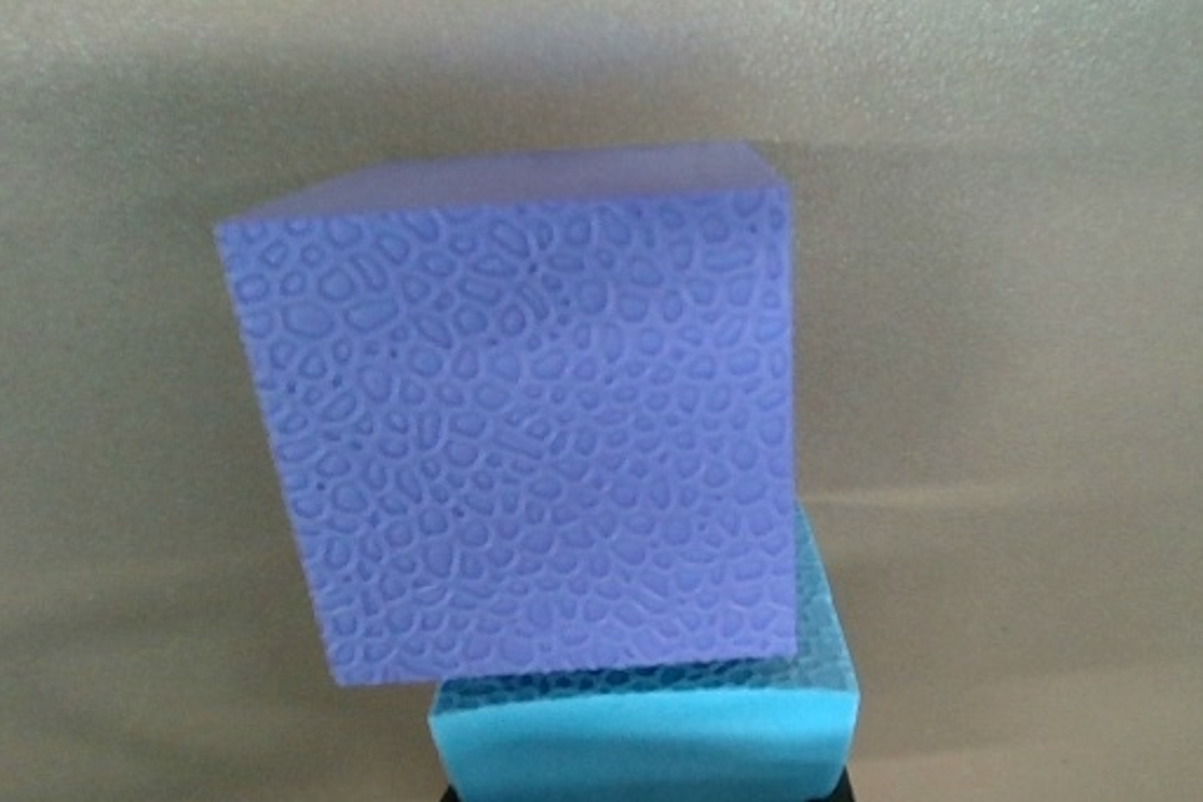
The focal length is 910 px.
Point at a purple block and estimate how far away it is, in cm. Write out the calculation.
Location: (519, 355)
Endpoints: (269, 431), (788, 396)
Span in pixels = √((788 - 269)² + (431 - 396)²) = 520 px
True span ≈ 6.0 cm
Depth = focal length · true span / span in pixels = 910 · 6.0 / 520 = 10.5 cm
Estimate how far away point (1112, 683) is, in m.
0.201
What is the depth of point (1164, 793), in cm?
21.5
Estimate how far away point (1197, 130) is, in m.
0.152
